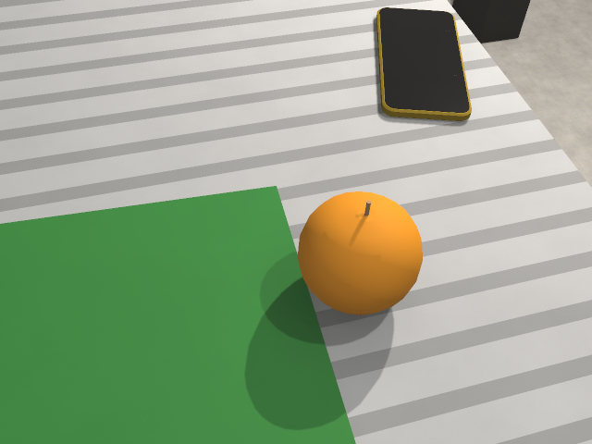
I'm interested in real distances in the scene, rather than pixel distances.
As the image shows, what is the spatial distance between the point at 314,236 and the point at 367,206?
0.035 metres

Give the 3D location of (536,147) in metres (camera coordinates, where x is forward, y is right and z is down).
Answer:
(0.569, 0.186, -0.058)

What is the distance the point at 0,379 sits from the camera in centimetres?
41.4

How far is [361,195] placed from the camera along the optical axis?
1.417 ft

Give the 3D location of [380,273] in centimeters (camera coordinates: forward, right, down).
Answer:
(40.9, 4.7, 2.9)

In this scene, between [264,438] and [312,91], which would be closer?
[264,438]

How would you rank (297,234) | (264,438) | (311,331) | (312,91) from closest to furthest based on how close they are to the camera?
(264,438), (311,331), (297,234), (312,91)

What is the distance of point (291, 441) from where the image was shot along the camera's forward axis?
398mm

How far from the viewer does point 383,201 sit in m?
0.430

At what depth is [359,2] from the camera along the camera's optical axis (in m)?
0.694

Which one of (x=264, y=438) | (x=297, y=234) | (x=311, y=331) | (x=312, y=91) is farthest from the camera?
(x=312, y=91)

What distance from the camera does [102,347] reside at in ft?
1.415

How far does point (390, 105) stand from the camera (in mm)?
581

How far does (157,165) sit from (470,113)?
247 millimetres

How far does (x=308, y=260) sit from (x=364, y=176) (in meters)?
0.135

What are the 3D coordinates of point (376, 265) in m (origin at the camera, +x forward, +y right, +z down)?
(0.408, 0.044, 0.024)

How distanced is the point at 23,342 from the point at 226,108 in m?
0.244

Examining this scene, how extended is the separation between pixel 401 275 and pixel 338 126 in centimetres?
19.2

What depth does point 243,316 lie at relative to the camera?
0.450 m

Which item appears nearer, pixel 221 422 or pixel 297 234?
pixel 221 422

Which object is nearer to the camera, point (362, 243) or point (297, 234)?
point (362, 243)

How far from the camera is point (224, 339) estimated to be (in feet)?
1.439

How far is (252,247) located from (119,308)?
0.309 feet
